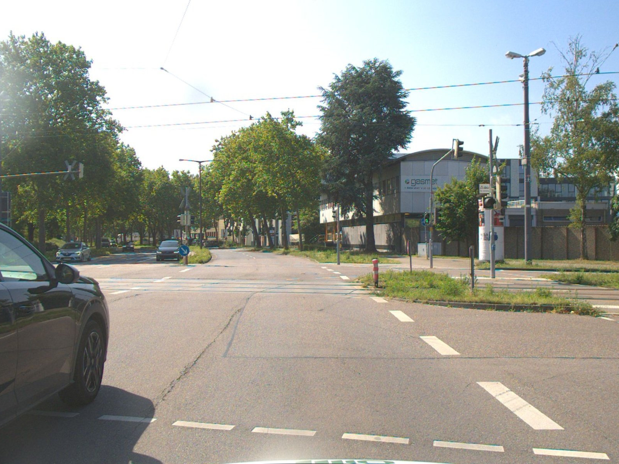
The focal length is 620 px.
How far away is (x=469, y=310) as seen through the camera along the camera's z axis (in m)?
12.6

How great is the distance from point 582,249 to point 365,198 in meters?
22.2

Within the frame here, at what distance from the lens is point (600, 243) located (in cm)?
4279

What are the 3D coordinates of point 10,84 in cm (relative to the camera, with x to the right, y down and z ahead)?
(-2485, -1164, 5192)

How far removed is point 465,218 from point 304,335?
39244 mm

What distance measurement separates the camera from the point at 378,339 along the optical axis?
9.44 m

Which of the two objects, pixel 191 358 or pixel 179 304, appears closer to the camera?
pixel 191 358

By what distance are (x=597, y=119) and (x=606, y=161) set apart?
10.5ft

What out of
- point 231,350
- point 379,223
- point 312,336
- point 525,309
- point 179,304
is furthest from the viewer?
point 379,223

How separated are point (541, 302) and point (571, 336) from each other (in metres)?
2.94

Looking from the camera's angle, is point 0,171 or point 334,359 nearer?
point 334,359

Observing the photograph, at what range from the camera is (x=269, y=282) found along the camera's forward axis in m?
21.6

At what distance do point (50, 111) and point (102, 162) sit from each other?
19.1 ft

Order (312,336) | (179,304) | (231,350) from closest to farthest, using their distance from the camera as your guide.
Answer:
(231,350), (312,336), (179,304)

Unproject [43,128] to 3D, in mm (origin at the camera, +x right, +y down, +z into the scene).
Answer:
(-20792, -7681, 48857)

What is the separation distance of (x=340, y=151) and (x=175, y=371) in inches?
2345

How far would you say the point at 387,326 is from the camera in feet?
34.6

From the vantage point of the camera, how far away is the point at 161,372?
7.13 m

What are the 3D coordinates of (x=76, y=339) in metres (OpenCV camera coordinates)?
(-1.96, 0.86, 5.27)

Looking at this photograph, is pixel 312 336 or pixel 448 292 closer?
pixel 312 336

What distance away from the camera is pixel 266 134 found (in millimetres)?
58677

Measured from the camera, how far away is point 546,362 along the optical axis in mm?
7598

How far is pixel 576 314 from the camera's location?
12.0 m
